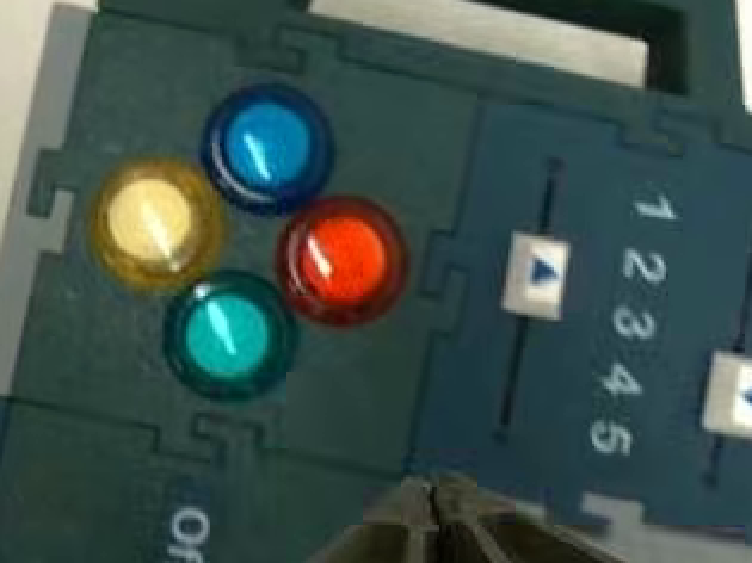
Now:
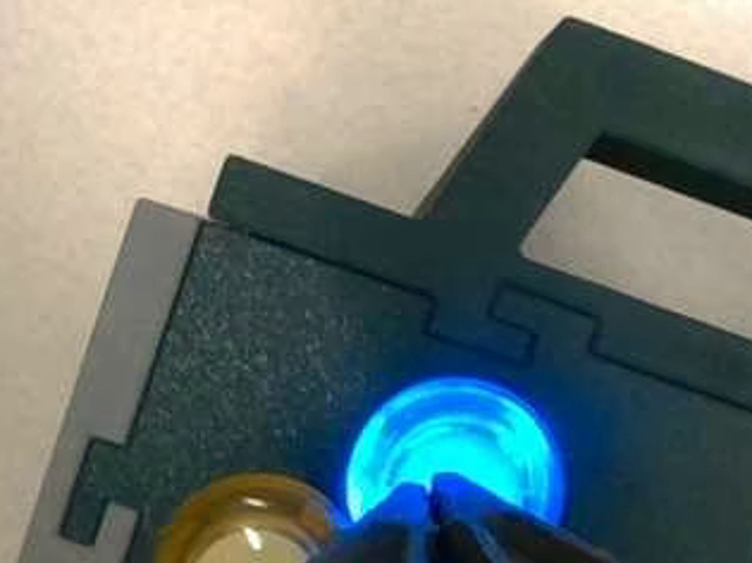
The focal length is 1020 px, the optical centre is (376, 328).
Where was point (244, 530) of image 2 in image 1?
[141, 194]
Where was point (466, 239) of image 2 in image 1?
[256, 2]
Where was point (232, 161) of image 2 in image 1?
out of view
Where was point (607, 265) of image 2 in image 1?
hidden
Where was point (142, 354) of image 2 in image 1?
[67, 94]
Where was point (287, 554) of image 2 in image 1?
[167, 192]
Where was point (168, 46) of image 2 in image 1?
out of view
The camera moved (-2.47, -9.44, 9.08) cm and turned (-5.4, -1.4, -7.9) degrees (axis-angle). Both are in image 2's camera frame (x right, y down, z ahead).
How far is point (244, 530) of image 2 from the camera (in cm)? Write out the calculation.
Same point in image 1: (141, 194)
Lens distortion: small
Corrected for the turn = (141, 194) rotated by (5.4, 1.4, 7.9) degrees = (191, 66)
Parallax in y = 66 - 530 = -464 px
Pixels from centre = 66 - 328 = -262 px
Depth = (focal length * move down - pixels from centre * move ahead) / parallax = (1020 * (-9.44) - (-262) * 9.08) / (-464) = (-9628.8 - (-2378.96)) / (-464) = -7249.84 / (-464) = 15.6 cm
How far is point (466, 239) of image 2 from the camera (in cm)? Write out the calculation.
Same point in image 1: (256, 2)
Lens distortion: small
Corrected for the turn = (256, 2) rotated by (5.4, 1.4, 7.9) degrees = (331, -119)
Parallax in y = -119 - 239 = -358 px
Pixels from centre = -119 - 328 = -447 px
Depth = (focal length * move down - pixels from centre * move ahead) / parallax = (1020 * (-9.44) - (-447) * 9.08) / (-358) = (-9628.8 - (-4058.76)) / (-358) = -5570.04 / (-358) = 15.6 cm
